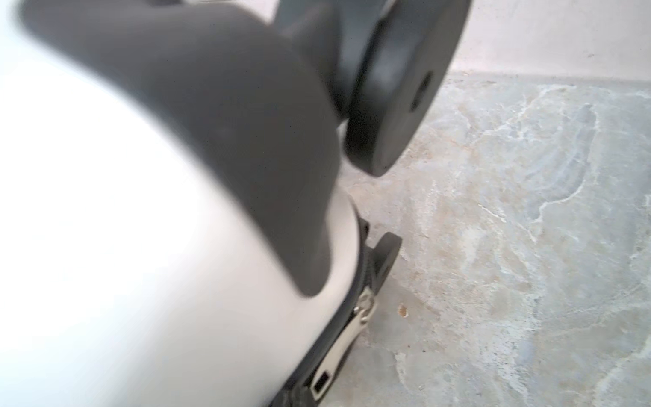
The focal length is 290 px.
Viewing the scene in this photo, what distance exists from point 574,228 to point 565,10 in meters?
0.238

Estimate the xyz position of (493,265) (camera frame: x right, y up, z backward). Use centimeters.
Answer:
(14.3, -5.2, -26.1)

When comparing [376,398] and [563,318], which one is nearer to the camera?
[376,398]

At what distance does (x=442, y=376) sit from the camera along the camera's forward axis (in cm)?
21.4

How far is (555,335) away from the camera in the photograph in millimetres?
227

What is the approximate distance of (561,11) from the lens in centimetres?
36.9

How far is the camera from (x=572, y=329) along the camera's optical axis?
228 millimetres

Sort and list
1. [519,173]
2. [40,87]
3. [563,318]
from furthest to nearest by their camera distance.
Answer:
[519,173], [563,318], [40,87]

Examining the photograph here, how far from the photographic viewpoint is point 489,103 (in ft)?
1.241

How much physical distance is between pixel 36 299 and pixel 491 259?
0.970 feet

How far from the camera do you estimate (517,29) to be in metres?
0.390

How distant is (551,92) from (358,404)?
0.390m

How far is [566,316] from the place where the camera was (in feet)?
0.769

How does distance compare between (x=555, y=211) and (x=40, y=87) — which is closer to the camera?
(x=40, y=87)

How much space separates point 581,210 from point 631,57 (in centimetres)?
21.6

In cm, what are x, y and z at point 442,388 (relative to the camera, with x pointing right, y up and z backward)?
(8.5, -12.8, -20.9)

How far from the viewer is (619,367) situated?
0.698 ft

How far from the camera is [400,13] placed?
80 millimetres

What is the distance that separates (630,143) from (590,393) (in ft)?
0.798

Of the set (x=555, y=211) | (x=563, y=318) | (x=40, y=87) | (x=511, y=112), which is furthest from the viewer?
(x=511, y=112)

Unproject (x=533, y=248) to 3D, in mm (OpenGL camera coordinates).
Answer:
(178, -38, -268)

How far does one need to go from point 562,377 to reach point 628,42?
0.359 m
